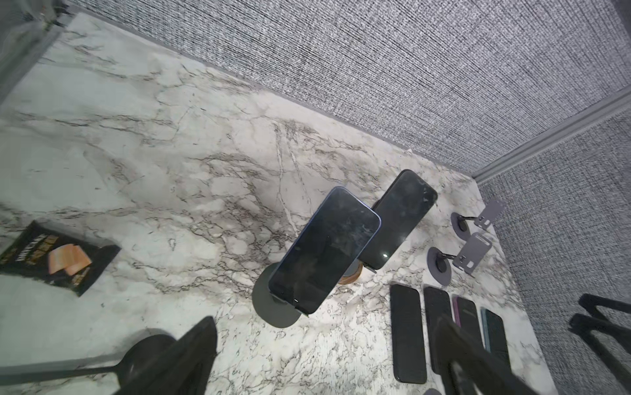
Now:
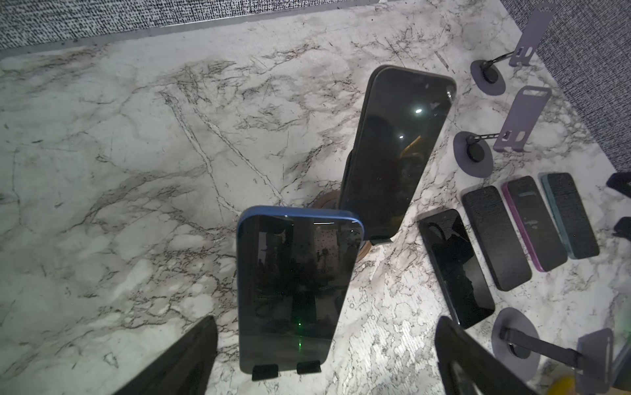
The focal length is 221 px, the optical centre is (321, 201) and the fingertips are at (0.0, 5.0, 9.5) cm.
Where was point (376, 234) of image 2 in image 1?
[367, 261]
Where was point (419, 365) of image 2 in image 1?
[359, 388]
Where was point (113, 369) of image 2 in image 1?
[170, 250]
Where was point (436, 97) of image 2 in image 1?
[425, 197]
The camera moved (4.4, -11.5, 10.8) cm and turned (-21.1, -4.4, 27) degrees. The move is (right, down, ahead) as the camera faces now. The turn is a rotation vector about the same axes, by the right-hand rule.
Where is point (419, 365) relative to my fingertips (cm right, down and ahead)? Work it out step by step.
In image 1: (359, 388)
Lens distortion: small
Corrected for the turn = (359, 388) rotated by (21.1, 4.4, -27) degrees = (420, 250)
Shift in y = 250 - 365 = -115 px
Pixels from centre = 250 - 201 = 49 px
Depth = (focal length · move down - pixels from centre · move ahead) / shift = (221 · (-11.5) - 49 · 10.8) / (-115) = (-2541.5 - 529.2) / (-115) = -3070.7 / (-115) = 26.7 cm
Right of the camera ≈ 11.7 cm
Down from the camera ≈ 18.5 cm
From the fingertips = (right, down, depth) - fingertips = (11.7, 18.5, 26.7) - (0.0, 5.0, 9.5) = (11.7, 13.5, 17.2) cm
Between the fingers? no
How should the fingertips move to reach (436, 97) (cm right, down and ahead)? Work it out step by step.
In image 1: (425, 197)
Lens distortion: small, but non-square pixels can throw off triangulation
Depth by eye ≈ 15.8 cm
Right of the camera ≈ 8.2 cm
Down from the camera ≈ -7.0 cm
From the fingertips = (right, down, depth) - fingertips = (8.2, -7.0, 15.8) - (0.0, 5.0, 9.5) = (8.2, -12.0, 6.3) cm
Between the fingers? no
